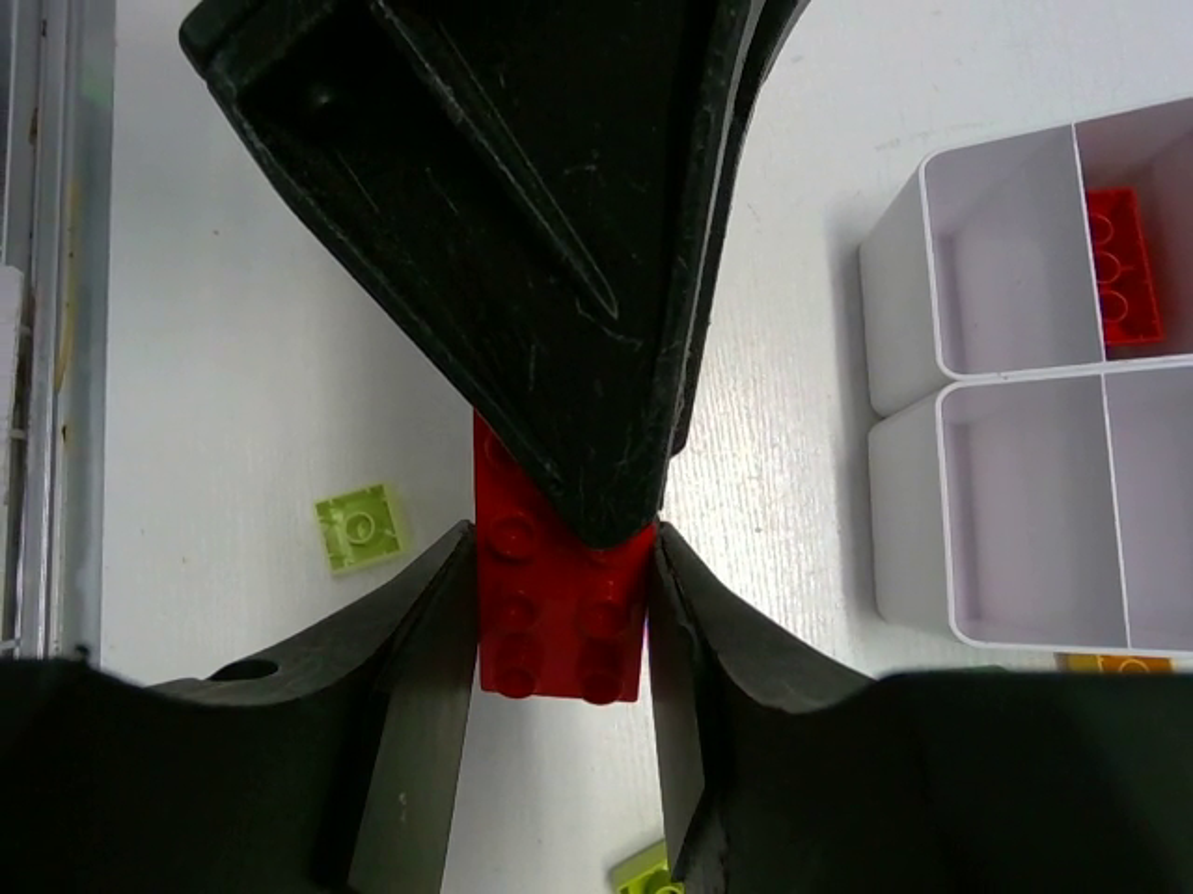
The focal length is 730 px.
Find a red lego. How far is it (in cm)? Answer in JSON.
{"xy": [560, 634], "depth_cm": 13.4}
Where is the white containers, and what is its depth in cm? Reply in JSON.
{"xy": [899, 280], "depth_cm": 30.6}
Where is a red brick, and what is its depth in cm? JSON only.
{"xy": [1124, 270], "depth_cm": 28.2}
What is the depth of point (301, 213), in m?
0.09
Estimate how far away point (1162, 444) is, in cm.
28.8
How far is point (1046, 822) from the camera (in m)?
0.03
